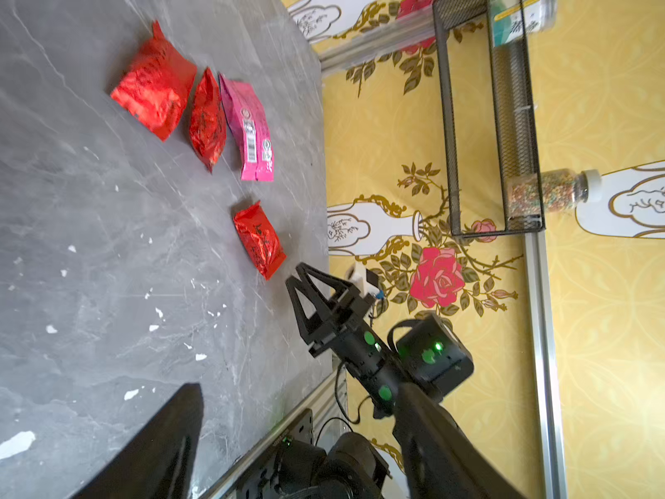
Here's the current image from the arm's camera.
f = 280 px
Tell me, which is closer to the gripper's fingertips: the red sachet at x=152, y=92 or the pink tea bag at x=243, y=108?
red sachet
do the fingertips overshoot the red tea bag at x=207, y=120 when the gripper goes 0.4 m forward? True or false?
True
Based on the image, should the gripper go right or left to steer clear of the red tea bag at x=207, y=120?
right
